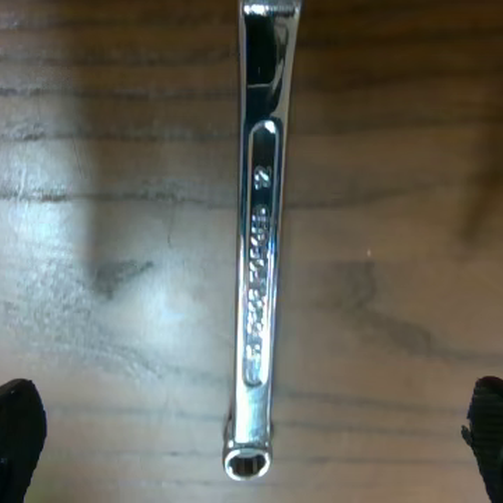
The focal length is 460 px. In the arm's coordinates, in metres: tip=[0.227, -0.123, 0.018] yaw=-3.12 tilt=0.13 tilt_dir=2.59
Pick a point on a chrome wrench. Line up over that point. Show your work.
Chrome wrench: at (261, 119)
Spot straight below the gripper: (235, 331)
Gap right in the picture ≈ 0.006 m
Gap up in the picture ≈ 0.055 m
Picture right, in the arm's axes = (cos(yaw), sin(yaw)) = (cos(-3.12), sin(-3.12)) = (-1.000, -0.022)
Picture up, in the arm's axes = (-sin(yaw), cos(yaw)) = (0.022, -1.000)
Move = gap right × picture right + gap up × picture up = 0.006 × (-1.000, -0.022) + 0.055 × (0.022, -1.000) = (-0.005, -0.055) m
Target = tip + move = (0.227, -0.123) + (-0.005, -0.055) = (0.222, -0.178) m
Length of the move = √((-0.005)² + (-0.055)²) = 0.055 m
Lined up to begin with (within 0.02 m)? 0.055 ≥ 0.02, so no
